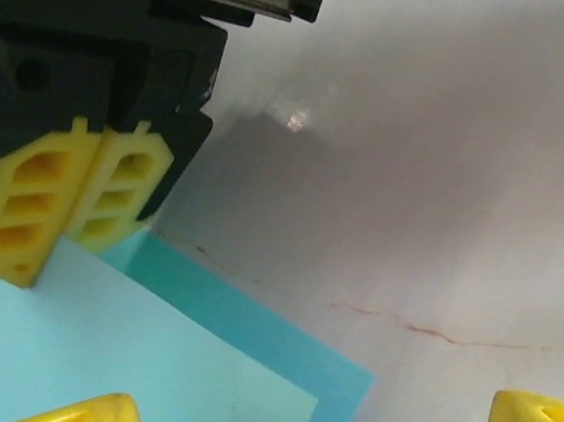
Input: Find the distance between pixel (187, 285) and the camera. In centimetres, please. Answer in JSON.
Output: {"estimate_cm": 16.8}
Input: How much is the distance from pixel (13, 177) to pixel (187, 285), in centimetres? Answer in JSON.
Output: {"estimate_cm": 7.5}
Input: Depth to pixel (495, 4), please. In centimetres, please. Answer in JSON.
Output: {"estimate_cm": 17.8}
